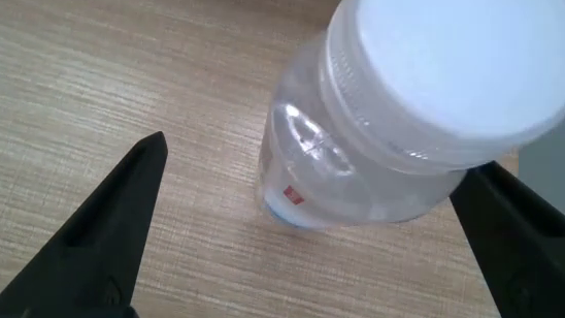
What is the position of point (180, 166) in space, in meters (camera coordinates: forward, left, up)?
(0.238, 0.072, -0.005)

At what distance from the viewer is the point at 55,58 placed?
0.25 metres

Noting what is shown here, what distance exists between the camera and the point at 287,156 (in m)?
0.09

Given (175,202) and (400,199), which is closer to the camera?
(400,199)

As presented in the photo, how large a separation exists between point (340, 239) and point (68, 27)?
26.2 cm

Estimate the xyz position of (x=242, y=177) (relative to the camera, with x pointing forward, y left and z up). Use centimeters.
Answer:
(24.0, 2.9, -1.3)

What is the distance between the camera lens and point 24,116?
23.5 centimetres

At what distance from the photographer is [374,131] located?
2.46 inches

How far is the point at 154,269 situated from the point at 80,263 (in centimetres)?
16.4

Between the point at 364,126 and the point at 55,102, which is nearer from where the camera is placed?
the point at 364,126

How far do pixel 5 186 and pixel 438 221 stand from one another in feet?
1.00

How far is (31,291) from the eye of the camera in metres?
0.06

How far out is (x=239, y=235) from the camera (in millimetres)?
230

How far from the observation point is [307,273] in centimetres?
22.9

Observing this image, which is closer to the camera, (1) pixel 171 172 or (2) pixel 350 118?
(2) pixel 350 118

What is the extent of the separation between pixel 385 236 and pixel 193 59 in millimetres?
195

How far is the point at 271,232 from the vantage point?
0.766 ft

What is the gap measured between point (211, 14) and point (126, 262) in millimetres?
235

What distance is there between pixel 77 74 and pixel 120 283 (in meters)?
0.22

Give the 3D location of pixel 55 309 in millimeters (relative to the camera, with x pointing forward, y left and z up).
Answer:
(61, 42, -28)

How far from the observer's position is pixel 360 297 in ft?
0.75
